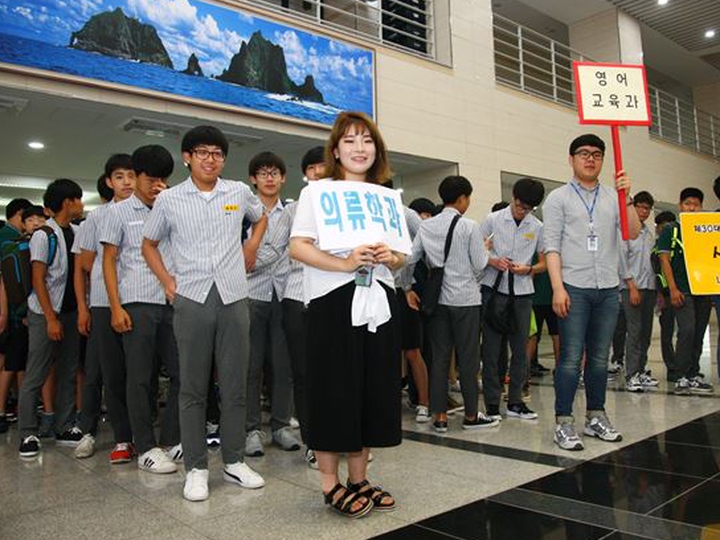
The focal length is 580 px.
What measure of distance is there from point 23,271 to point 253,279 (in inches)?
56.9

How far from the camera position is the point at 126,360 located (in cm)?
297

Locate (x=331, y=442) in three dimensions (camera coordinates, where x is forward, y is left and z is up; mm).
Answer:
(2032, 99, -606)

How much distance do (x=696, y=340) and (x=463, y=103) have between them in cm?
504

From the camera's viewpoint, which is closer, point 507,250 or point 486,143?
point 507,250

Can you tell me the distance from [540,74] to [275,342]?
475 inches

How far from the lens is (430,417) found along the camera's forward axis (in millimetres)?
4004

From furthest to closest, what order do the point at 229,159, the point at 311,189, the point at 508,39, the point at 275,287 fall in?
1. the point at 508,39
2. the point at 229,159
3. the point at 275,287
4. the point at 311,189

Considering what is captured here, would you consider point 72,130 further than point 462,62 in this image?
No

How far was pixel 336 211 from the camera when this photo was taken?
6.70ft

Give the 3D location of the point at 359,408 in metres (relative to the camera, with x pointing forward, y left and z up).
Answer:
(2.05, 0.00, -0.49)

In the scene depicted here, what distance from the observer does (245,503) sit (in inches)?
91.3

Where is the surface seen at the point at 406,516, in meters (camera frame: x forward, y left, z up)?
(2.08, -0.17, -0.89)

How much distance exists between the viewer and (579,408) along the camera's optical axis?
13.2 feet

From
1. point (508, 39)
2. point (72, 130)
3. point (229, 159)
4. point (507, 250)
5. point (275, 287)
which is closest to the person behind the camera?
point (275, 287)

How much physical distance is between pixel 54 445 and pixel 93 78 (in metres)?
3.31

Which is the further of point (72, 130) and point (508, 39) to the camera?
point (508, 39)

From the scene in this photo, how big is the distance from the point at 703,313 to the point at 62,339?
4.68 metres

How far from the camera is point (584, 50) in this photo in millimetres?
11550

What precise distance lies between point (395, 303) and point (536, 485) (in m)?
1.00

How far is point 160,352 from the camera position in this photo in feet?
9.84

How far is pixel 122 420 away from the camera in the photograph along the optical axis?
3.12m

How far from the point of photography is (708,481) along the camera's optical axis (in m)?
2.33
